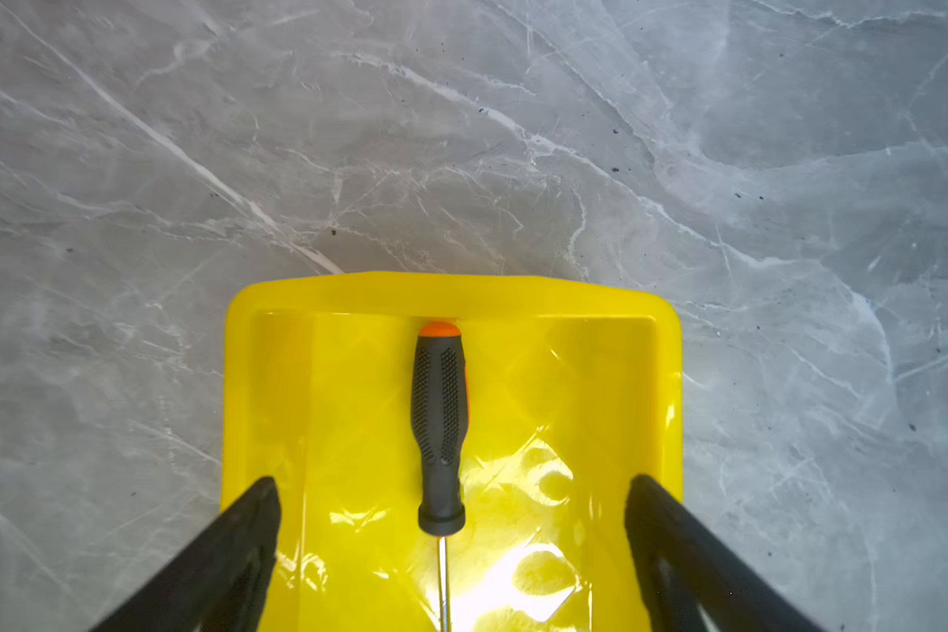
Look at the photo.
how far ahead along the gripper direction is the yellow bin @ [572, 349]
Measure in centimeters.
Ignoring sideways offset, the yellow bin @ [572, 349] is ahead of the fingertips along the tool axis by 11.9 centimeters.
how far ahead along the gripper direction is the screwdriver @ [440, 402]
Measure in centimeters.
Ignoring sideways offset, the screwdriver @ [440, 402] is ahead of the fingertips along the tool axis by 8.5 centimeters.
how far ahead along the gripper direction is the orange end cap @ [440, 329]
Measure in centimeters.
Ignoring sideways offset, the orange end cap @ [440, 329] is ahead of the fingertips along the tool axis by 10.5 centimeters.
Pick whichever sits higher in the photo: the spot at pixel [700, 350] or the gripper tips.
In the photo, the spot at pixel [700, 350] appears higher than the gripper tips.
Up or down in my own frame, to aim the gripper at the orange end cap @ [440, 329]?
For pointing at the orange end cap @ [440, 329], the required vertical shift in the tool frame is down.
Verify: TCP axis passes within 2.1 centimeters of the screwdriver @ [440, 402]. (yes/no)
No.
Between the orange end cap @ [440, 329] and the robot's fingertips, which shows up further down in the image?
In the image, the robot's fingertips appear further down.
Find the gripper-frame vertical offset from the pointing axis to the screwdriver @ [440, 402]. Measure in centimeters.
The up/down offset of the screwdriver @ [440, 402] from the tool axis, in the gripper frame, is 5.0 centimeters down.
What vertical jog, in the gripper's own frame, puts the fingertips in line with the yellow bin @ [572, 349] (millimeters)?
In the gripper frame, the vertical correction needed to align with the yellow bin @ [572, 349] is 47 millimeters down.
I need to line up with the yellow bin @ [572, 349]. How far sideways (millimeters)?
The left/right displacement of the yellow bin @ [572, 349] relative to the tool tip is 66 millimeters right.
